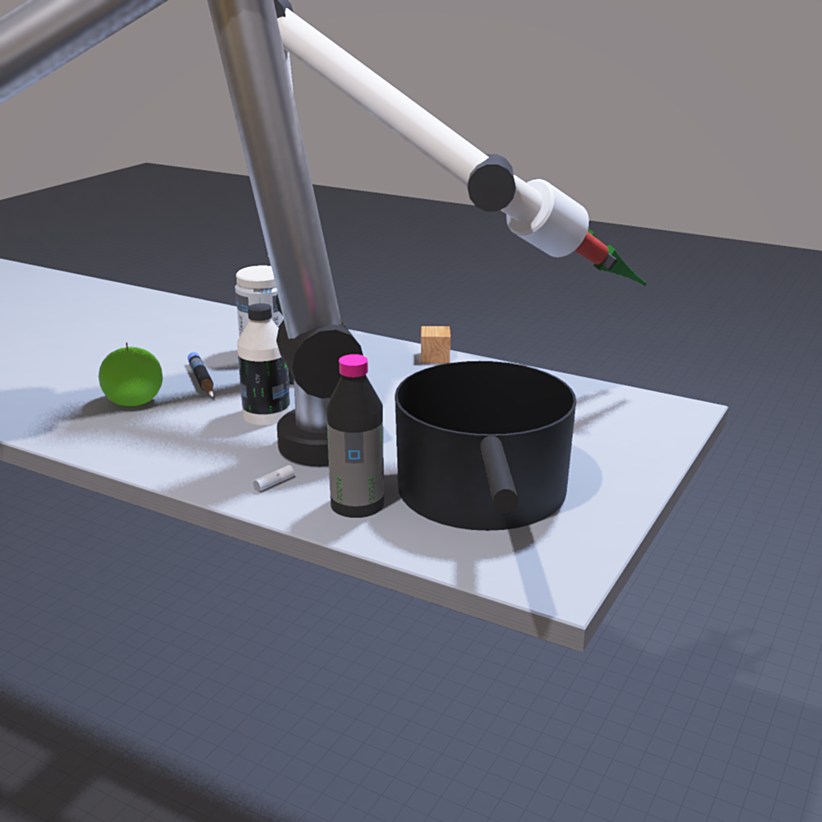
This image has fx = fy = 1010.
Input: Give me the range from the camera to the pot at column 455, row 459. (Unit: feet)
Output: About 3.4 ft
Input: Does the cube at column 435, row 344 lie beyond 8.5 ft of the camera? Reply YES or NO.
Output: NO
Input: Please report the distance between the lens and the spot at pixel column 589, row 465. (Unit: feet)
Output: About 4.0 ft
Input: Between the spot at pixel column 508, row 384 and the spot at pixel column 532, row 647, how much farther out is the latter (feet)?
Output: About 3.5 ft
